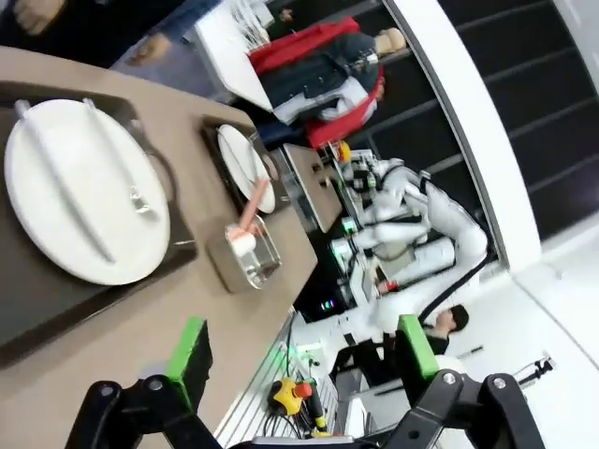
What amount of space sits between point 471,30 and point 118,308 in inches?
198.93

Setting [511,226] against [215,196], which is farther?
[511,226]

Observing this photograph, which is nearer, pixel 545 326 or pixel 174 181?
pixel 174 181

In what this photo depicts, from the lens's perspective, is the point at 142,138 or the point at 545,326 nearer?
the point at 142,138

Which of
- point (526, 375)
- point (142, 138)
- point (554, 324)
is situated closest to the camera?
point (142, 138)

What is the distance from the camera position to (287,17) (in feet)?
14.192

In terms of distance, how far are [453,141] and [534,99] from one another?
138.6cm

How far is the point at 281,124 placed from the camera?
210.9cm

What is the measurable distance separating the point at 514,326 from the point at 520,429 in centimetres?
390.0

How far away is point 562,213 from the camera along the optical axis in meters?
3.792

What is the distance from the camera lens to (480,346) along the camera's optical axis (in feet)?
10.133

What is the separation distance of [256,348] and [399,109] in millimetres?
4541

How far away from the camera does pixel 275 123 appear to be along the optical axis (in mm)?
2104

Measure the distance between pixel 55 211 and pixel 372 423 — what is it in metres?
1.532

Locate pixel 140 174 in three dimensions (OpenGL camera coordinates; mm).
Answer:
(-232, 81, -459)

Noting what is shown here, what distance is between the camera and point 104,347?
1.025ft

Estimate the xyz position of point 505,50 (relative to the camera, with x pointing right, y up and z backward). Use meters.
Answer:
(2.831, 2.447, -3.587)

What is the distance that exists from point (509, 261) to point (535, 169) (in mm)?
1325

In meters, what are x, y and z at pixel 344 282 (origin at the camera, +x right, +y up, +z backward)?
(0.295, -0.340, -2.146)

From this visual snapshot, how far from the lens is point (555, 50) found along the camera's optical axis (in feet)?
10.929

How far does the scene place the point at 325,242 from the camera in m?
2.100

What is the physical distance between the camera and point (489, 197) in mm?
4052

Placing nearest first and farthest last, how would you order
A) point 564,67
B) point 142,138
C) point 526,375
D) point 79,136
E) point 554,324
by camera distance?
point 79,136, point 142,138, point 526,375, point 554,324, point 564,67
